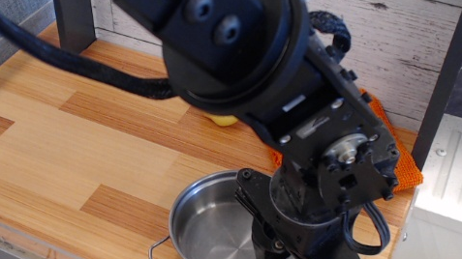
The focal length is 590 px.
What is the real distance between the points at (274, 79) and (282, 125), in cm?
4.7
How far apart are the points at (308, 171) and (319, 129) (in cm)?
3.1
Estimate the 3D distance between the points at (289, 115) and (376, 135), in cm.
4.3
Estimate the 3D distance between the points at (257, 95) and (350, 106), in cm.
5.5
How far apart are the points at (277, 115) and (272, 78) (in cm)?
4.1
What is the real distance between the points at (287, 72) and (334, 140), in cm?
6.1
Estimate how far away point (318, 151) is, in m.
0.227
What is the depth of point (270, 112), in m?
0.207
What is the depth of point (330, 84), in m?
0.201
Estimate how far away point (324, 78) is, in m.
0.204
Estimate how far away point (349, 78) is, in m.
0.237
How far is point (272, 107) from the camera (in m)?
0.205
